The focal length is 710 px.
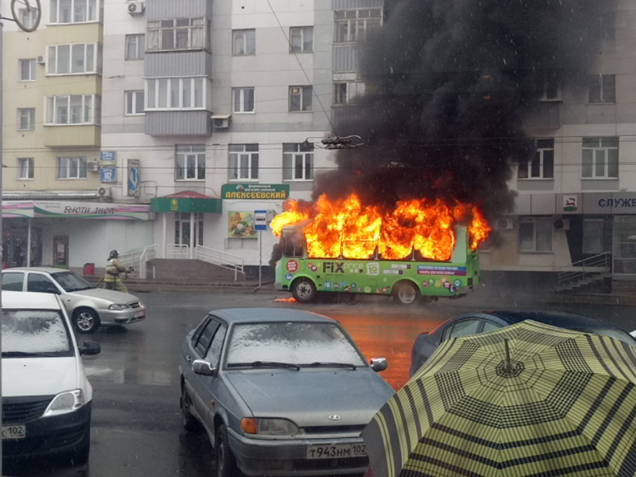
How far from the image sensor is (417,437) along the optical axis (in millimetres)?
3066

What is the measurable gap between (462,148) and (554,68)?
16.1 ft

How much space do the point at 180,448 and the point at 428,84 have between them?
21.9 metres

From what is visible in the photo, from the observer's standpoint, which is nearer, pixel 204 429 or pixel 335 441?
pixel 335 441

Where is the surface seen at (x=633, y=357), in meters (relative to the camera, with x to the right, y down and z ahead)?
(1.57, 0.59, 3.47)

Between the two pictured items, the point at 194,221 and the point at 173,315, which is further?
the point at 194,221

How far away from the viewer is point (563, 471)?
2828 millimetres

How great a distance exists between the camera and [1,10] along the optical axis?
4327 millimetres

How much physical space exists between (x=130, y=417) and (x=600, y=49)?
23872 mm

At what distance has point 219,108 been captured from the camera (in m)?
33.2

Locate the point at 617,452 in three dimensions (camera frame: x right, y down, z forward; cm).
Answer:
(123, 88, 285)

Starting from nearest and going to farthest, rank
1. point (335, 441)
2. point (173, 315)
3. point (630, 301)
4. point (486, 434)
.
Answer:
point (486, 434) < point (335, 441) < point (173, 315) < point (630, 301)

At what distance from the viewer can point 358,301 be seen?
953 inches

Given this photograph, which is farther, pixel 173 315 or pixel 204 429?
pixel 173 315

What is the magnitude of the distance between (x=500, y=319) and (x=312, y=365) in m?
2.17

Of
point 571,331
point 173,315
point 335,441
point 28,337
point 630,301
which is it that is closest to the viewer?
point 571,331

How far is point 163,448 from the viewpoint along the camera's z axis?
7.06m

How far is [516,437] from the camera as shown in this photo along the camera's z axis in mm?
2824

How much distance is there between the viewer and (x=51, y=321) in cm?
771

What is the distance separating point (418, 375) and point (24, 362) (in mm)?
4768

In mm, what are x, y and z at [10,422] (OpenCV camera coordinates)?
(-2606, 1564, 6064)

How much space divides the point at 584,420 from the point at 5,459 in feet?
16.6

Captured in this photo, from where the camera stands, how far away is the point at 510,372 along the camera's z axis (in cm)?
311
